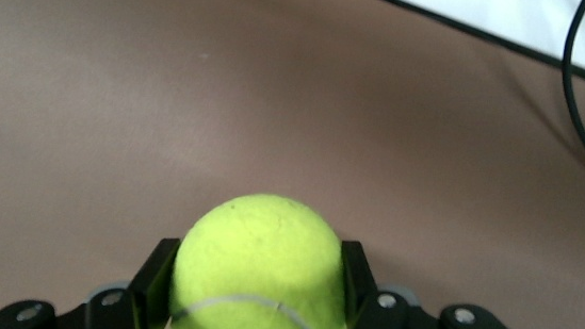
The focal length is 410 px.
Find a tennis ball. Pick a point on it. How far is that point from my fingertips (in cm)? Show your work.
Where the fingertips would meet: pixel (263, 260), depth ≈ 16.4 cm
Tennis ball: pixel (258, 297), depth ≈ 12.1 cm
Ahead = object depth - fingertip depth = 12.1 - 16.4 = -4.3 cm
Right of the fingertips ≈ 0.1 cm
Down from the fingertips ≈ -0.4 cm
Straight-line distance = √(ahead² + right² + down²) = √((-4.3)² + 0.1² + (-0.4)²) = 4.3 cm
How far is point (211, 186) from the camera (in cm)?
25.1
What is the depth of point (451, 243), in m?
0.238
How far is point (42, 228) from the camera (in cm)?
24.8
